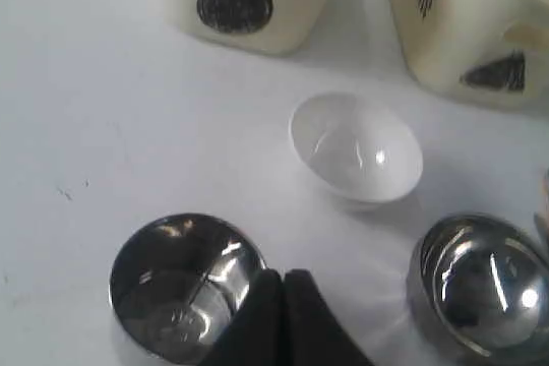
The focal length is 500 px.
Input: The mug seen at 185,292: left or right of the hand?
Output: Left!
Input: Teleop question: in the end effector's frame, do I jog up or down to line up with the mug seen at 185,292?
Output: It's down in the gripper's frame.
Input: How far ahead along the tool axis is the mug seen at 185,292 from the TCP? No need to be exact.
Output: About 0.17 m along the axis.
